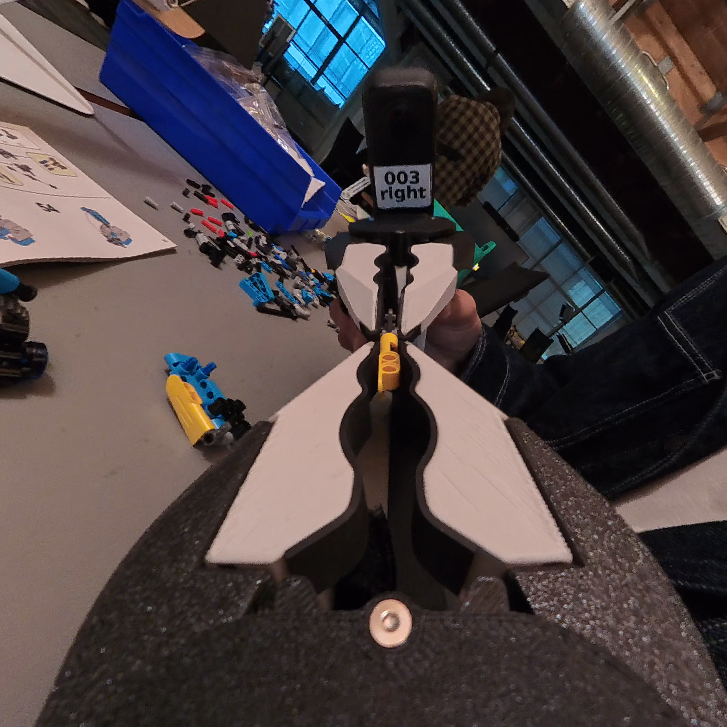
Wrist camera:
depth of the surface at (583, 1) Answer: 268.7 centimetres
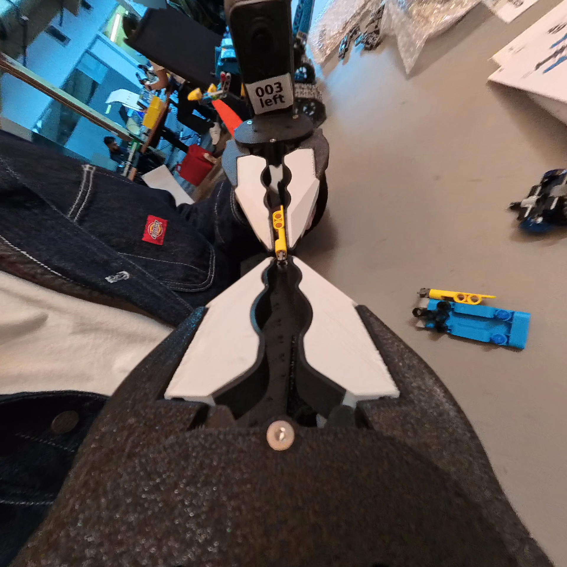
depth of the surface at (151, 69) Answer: 277.6 centimetres
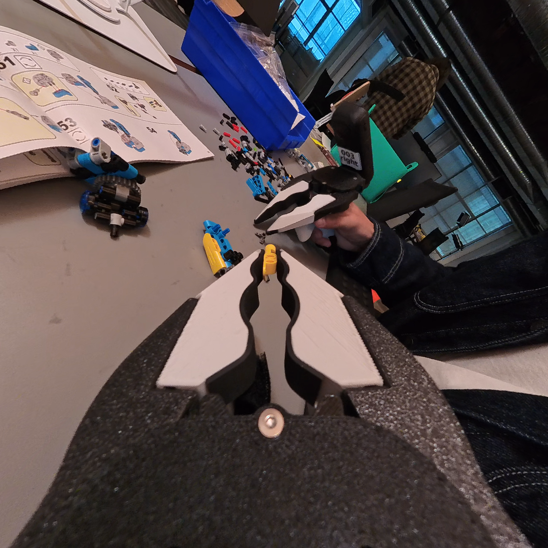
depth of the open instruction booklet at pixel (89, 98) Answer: 20.2 centimetres
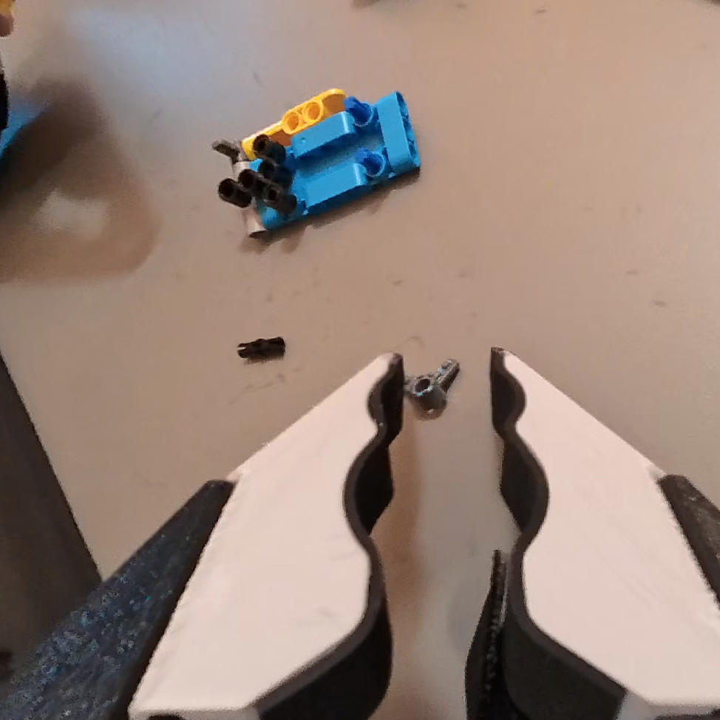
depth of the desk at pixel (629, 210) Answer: 14.9 centimetres
